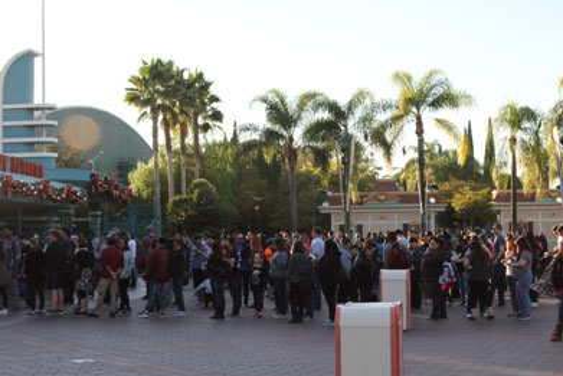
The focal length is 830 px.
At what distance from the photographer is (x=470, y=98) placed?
3603 centimetres

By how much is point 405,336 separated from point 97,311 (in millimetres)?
7185

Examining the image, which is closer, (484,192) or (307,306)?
(307,306)

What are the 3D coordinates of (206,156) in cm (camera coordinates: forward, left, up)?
(6258, 560, 237)

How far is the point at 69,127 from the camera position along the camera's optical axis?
3027 inches

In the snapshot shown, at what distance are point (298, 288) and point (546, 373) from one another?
22.8 feet

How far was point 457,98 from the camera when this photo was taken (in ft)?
118

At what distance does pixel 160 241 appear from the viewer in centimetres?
1805

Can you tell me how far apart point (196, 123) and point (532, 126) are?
2052 centimetres

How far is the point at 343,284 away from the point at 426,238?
12.4ft

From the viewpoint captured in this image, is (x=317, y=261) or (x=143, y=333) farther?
(x=317, y=261)

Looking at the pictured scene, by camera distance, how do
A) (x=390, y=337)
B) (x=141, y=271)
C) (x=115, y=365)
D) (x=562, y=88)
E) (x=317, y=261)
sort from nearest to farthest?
1. (x=390, y=337)
2. (x=115, y=365)
3. (x=317, y=261)
4. (x=141, y=271)
5. (x=562, y=88)

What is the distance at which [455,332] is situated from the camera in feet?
47.5

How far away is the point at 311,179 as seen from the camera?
6937cm

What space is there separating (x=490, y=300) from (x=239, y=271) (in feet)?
18.0

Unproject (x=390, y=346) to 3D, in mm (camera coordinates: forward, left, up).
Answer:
(7060, -929, -1344)

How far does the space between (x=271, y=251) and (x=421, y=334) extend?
6.36 meters

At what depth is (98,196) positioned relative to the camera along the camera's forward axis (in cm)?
3235

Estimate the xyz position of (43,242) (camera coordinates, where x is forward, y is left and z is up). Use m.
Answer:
(27.81, 7.90, -1.82)

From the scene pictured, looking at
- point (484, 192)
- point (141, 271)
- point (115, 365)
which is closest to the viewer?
point (115, 365)

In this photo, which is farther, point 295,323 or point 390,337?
point 295,323

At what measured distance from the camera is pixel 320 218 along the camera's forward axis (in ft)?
230

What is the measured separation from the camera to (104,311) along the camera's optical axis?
749 inches
